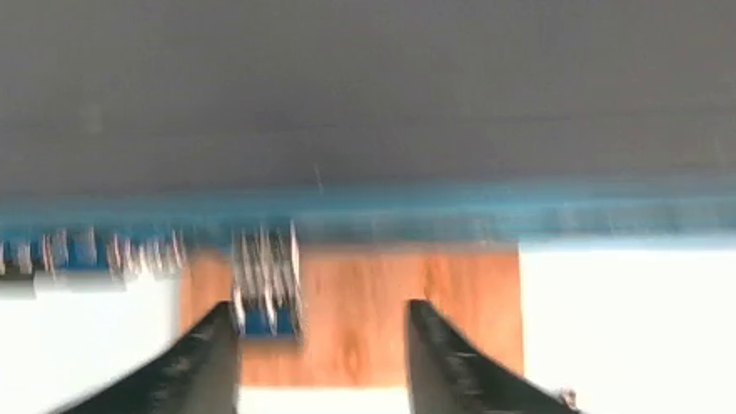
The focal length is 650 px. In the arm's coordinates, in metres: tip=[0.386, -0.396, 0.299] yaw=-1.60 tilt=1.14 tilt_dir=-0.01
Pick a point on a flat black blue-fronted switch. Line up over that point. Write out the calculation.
Flat black blue-fronted switch: pixel (324, 34)
Where the gripper would land: (321, 316)
Error right in the image ≈ 0.003 m
Error up in the image ≈ 0.053 m
Image right, in the arm's axes = (cos(yaw), sin(yaw)) = (cos(-1.60), sin(-1.60)) = (-0.029, -1.000)
Image up, in the arm's axes = (-sin(yaw), cos(yaw)) = (1.000, -0.029)
Move = error right × image right + error up × image up = 0.003 × (-0.029, -1.000) + 0.053 × (1.000, -0.029) = (0.053, -0.005) m
Goal = tip + move = (0.386, -0.396) + (0.053, -0.005) = (0.439, -0.401) m
Length of the move = √(0.053² + (-0.005)²) = 0.053 m
Already lined up (within 0.02 m)? 0.053 ≥ 0.02, so no
